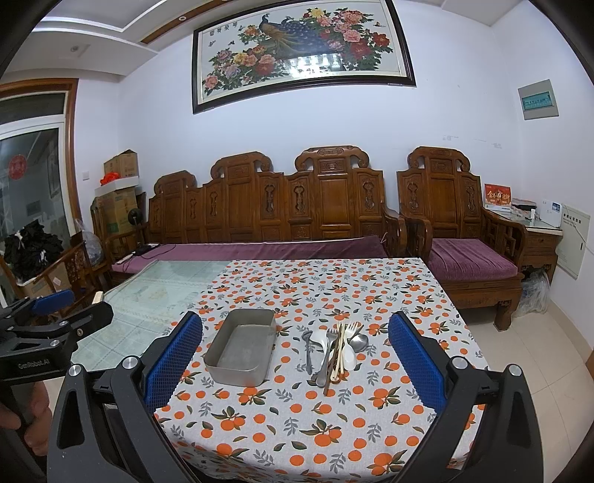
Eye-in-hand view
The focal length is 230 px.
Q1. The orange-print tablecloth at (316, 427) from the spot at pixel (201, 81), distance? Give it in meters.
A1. 2.29 m.

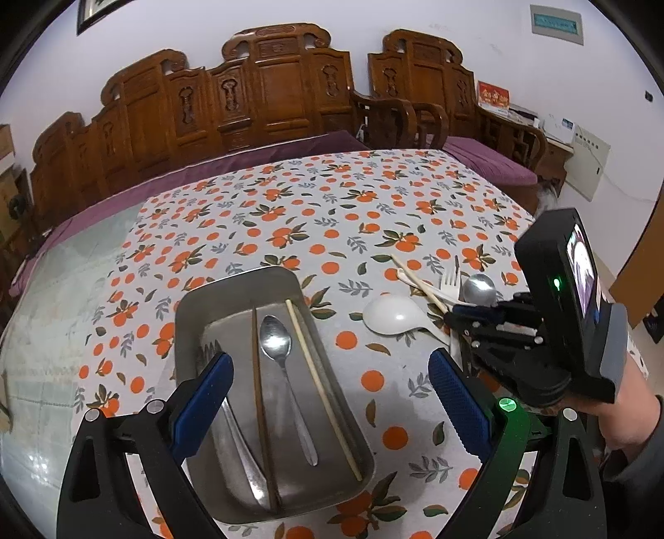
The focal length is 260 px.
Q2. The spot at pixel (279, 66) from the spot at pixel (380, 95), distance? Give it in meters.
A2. 0.54 m.

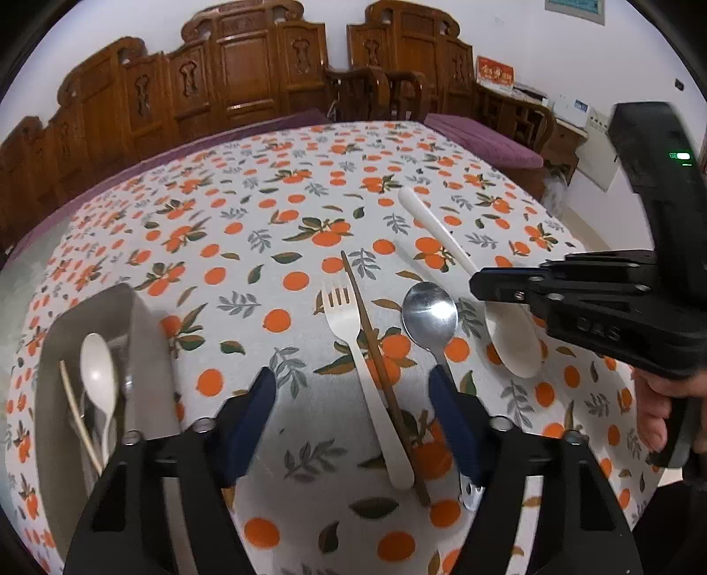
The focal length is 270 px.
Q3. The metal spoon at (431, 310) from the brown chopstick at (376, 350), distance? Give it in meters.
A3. 0.05 m.

